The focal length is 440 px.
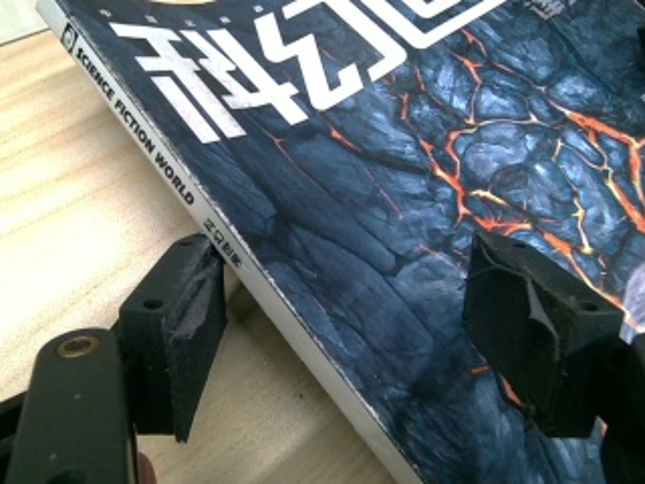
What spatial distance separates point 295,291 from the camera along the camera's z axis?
3.08 inches

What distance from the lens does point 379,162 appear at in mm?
101

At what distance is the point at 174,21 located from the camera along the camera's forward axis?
3.84 inches

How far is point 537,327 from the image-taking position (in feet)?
0.23

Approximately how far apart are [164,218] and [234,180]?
0.127 feet

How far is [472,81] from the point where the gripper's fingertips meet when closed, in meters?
0.06

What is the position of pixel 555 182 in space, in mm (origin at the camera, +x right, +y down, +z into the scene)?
(58, -15, 111)

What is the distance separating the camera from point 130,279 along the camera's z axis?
106 millimetres

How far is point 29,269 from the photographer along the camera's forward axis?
0.10 meters

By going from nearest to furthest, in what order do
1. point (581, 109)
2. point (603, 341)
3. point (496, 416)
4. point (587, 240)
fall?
1. point (603, 341)
2. point (496, 416)
3. point (587, 240)
4. point (581, 109)

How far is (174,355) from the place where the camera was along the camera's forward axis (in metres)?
0.07

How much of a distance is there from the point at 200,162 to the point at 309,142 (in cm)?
2.7

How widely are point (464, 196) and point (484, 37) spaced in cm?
6.1

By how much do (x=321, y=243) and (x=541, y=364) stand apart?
0.141 ft

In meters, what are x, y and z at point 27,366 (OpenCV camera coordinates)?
(-0.066, 0.028, 0.094)

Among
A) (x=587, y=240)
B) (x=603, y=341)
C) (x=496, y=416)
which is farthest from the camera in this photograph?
(x=587, y=240)

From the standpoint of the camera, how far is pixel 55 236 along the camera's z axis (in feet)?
0.35

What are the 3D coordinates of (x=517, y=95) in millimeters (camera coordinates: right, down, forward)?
(54, -41, 123)

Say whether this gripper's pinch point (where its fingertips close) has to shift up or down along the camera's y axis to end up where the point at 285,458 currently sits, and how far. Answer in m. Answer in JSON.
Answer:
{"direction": "down", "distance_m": 0.041}

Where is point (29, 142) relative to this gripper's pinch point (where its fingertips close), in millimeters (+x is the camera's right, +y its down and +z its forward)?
(-87, -34, 3)

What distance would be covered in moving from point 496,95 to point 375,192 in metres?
0.05

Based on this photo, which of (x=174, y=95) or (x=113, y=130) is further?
(x=113, y=130)

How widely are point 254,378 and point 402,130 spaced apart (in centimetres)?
6.9

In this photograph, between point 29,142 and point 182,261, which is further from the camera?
point 29,142

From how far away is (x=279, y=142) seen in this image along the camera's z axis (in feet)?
0.31

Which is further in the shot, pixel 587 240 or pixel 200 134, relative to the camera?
pixel 587 240

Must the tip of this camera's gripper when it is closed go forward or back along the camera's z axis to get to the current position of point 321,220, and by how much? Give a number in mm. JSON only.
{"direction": "back", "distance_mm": 23}
